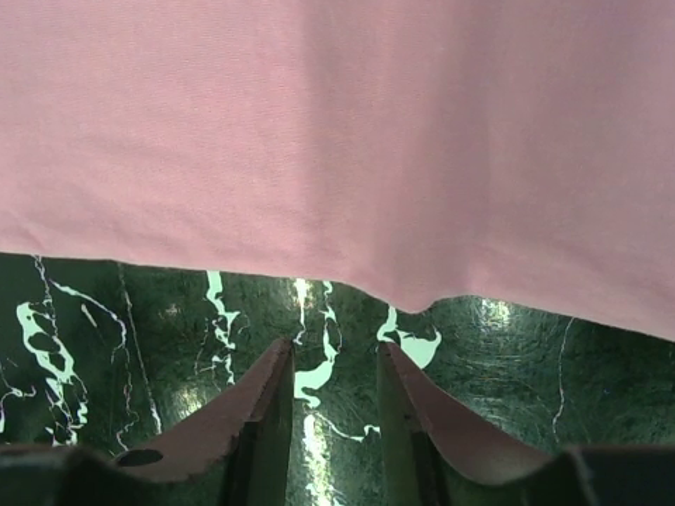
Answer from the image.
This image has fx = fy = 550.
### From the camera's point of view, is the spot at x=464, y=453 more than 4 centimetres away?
yep

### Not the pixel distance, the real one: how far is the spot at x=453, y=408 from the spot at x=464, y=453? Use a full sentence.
The vector from the spot at x=453, y=408 to the spot at x=464, y=453 has a length of 2 centimetres.

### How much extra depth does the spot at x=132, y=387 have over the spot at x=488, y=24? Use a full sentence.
How much farther the spot at x=132, y=387 is than the spot at x=488, y=24 from the camera: 10 centimetres.

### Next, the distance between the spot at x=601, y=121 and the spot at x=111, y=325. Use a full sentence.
The spot at x=111, y=325 lies at a distance from the spot at x=601, y=121 of about 20 centimetres.

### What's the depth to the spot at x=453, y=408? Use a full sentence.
The spot at x=453, y=408 lies at roughly 9 centimetres from the camera.

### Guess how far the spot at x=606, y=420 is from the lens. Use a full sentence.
Along the camera's viewing axis, the spot at x=606, y=420 is 19 centimetres out.

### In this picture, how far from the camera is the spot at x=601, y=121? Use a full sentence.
In this image, the depth of the spot at x=601, y=121 is roughly 15 centimetres.

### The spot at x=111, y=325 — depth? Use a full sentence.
Looking through the camera, the spot at x=111, y=325 is about 24 centimetres away.

